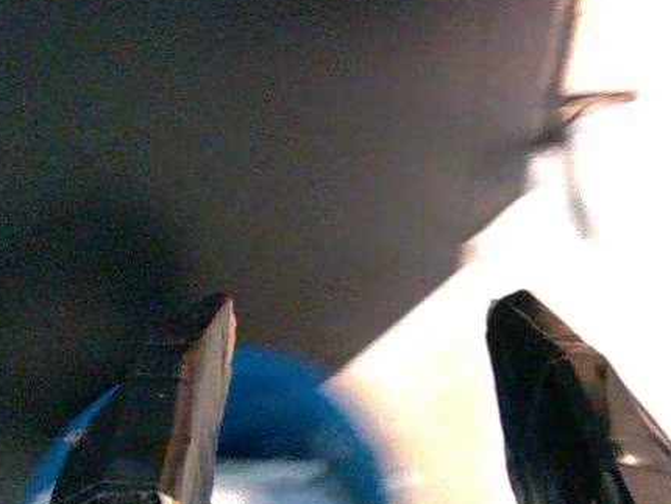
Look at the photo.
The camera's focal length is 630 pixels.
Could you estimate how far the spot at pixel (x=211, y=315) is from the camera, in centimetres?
9.7
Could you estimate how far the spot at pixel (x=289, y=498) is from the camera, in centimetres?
53.1
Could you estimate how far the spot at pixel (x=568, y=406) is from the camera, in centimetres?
7.6
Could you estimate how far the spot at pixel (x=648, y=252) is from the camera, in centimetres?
82.3
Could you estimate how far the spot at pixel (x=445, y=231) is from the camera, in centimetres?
77.6
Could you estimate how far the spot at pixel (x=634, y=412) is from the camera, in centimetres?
7.6
